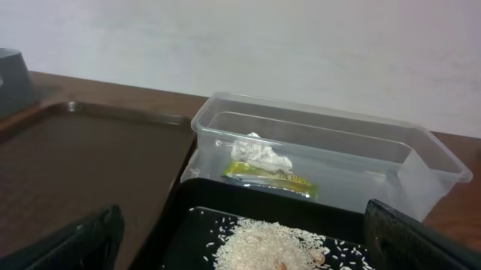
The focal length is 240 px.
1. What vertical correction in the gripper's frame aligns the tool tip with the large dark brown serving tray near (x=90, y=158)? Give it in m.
The up/down move of the end effector in its own frame that lines it up with the large dark brown serving tray near (x=90, y=158) is 0.118m down.
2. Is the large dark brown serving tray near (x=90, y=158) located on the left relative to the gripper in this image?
Yes.
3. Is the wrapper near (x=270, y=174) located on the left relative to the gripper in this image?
No.
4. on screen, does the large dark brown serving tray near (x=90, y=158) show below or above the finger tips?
The large dark brown serving tray near (x=90, y=158) appears above the finger tips in the 2D image.
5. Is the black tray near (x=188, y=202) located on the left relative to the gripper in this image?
Yes.
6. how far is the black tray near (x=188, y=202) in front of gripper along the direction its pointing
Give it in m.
The gripper's remaining advance to be level with the black tray near (x=188, y=202) is 0.165m.
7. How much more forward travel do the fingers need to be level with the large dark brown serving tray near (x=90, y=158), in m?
In the pointing direction, the distance still to close between the jaws and the large dark brown serving tray near (x=90, y=158) is 0.249m.
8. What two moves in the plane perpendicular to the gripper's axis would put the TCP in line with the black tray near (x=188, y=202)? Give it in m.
The in-plane displacement from the gripper axis to the black tray near (x=188, y=202) amounts to 0.063m left and 0.130m down.
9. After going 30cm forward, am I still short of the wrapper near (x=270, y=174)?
No.
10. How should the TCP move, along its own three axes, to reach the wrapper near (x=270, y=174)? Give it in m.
Measured from the fingertips in gripper coordinates, the wrapper near (x=270, y=174) lies 0.044m right, 0.124m down and 0.218m forward.
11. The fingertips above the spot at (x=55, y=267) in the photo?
Yes.
